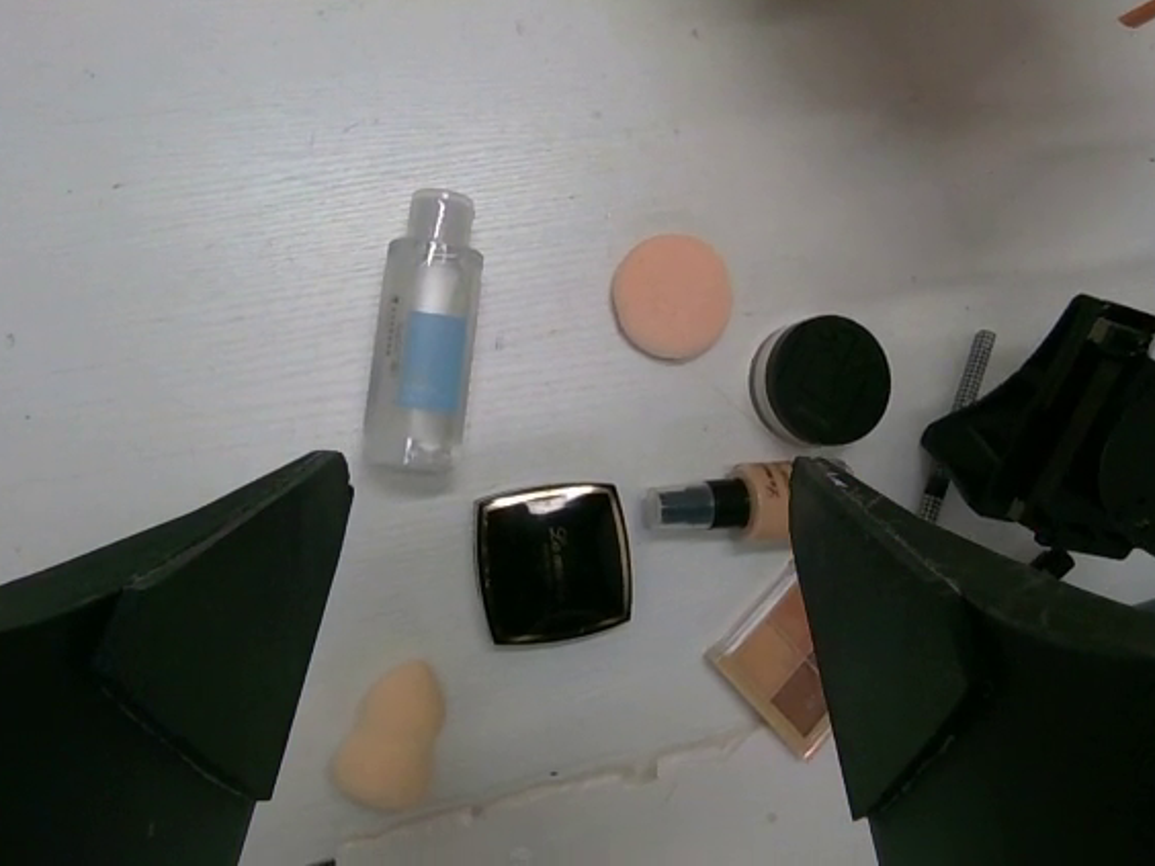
<question>In top-left-origin pixel coordinates, is the y of the peach round puff at (670,293) minus the y of the beige egg sponge at (388,731) negative or positive?</question>
<answer>negative</answer>
<question>Is the brown palette compact at (777,654) closer to the right or left edge of the photo?</question>
<answer>right</answer>
<question>Horizontally speaking, is the beige egg sponge at (388,731) between the peach round puff at (670,293) and the left edge of the image?</question>
<answer>yes</answer>
<question>Suppose a caption reads 'the black square compact at (551,561) appears on the right side of the foundation bottle at (730,504)'. Is the caption correct?</question>
<answer>no</answer>
<question>Which of the beige egg sponge at (388,731) or the black square compact at (551,561) survives longer if the picture is cropped downward from its top?</question>
<answer>the beige egg sponge</answer>
<question>Which direction, left or right, should a viewer glance to move from the beige egg sponge at (388,731) over to the brown palette compact at (777,654) in this picture?</question>
<answer>right</answer>
